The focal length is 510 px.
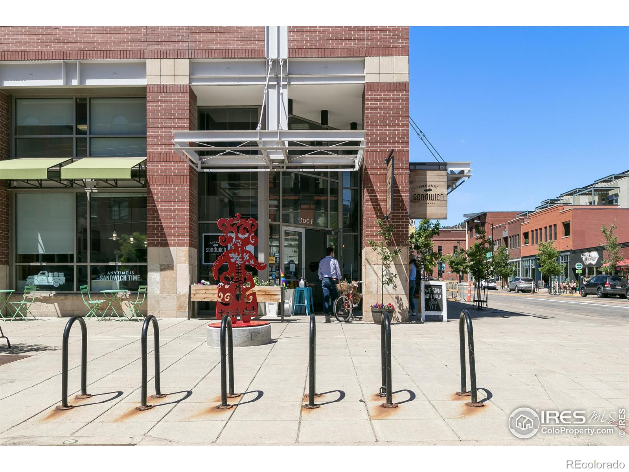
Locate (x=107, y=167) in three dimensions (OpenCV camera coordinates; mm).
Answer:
(-5527, -1821, 13570)

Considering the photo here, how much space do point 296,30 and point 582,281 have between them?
42.8m

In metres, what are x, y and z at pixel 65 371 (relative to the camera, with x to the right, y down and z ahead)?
(-2.87, 1.57, 5.86)

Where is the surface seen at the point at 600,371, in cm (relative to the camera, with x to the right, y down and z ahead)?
(436, 205, 773)

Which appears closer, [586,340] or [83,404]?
[83,404]

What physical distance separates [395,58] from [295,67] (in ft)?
9.27

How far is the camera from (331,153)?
15.1 meters

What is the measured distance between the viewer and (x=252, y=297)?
408 inches

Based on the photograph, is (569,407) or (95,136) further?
(95,136)

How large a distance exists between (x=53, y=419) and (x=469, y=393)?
15.6 ft

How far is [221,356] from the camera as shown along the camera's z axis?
5988 millimetres

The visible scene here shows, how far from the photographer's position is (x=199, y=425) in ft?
17.0

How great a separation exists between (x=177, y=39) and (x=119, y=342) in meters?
8.82

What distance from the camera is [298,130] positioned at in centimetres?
1238

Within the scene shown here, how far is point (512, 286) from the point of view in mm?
54188

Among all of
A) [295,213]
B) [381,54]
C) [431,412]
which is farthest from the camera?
[295,213]

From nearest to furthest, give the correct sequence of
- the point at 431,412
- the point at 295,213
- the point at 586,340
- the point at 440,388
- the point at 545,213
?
the point at 431,412 < the point at 440,388 < the point at 586,340 < the point at 295,213 < the point at 545,213

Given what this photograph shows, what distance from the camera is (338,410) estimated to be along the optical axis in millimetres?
5676

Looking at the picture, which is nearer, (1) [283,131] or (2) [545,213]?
(1) [283,131]

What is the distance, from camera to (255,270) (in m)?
15.6

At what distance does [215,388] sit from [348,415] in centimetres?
205

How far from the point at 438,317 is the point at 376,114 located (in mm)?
6316

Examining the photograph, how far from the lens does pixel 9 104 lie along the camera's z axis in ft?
51.3
